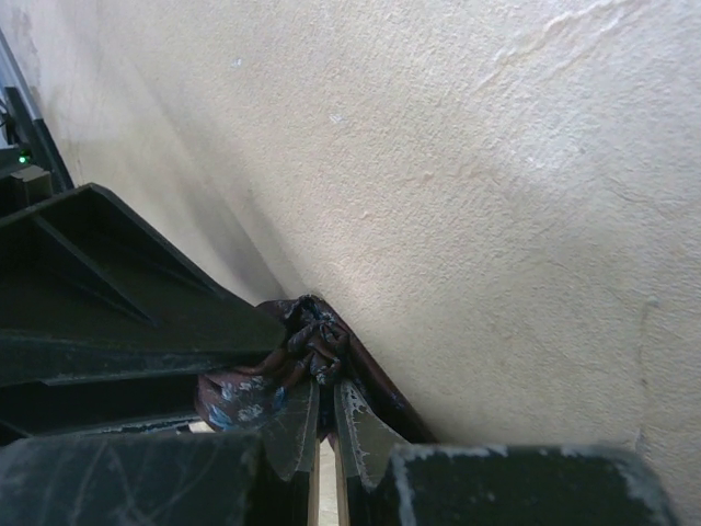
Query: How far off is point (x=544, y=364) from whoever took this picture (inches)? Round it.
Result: around 4 inches
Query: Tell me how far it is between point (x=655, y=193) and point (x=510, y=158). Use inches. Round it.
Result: around 1 inch
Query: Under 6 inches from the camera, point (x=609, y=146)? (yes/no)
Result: yes
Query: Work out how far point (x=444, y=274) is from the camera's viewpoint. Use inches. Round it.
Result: around 5 inches
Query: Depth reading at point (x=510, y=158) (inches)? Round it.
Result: around 4 inches
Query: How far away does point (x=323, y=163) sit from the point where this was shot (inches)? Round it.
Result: around 5 inches
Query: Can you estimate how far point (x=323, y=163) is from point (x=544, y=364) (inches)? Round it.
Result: around 3 inches
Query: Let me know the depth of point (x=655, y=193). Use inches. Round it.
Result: around 3 inches
